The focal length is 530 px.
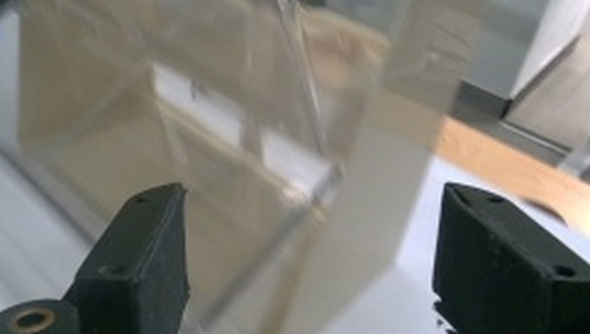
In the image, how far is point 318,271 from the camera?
253mm

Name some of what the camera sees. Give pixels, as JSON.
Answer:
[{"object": "bin", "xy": [213, 110]}]

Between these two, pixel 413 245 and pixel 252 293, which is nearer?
pixel 252 293

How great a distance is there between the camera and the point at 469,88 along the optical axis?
1.86m

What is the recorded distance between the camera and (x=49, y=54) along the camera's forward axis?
0.33 metres

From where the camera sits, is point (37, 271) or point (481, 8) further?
point (37, 271)

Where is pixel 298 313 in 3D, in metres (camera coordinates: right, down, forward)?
(0.002, 0.073, 0.261)

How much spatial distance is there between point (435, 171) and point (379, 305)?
154mm

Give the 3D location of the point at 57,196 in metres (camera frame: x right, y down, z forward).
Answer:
(-0.116, 0.014, 0.252)

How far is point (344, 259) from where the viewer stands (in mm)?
275

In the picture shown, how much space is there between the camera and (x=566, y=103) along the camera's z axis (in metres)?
1.98

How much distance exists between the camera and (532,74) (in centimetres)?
190.9

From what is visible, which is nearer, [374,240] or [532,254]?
[532,254]

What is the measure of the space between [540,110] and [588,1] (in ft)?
1.82

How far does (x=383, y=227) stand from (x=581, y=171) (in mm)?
1507

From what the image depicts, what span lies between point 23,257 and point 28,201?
54mm

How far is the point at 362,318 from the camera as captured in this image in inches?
12.31

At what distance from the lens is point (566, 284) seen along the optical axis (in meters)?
0.07
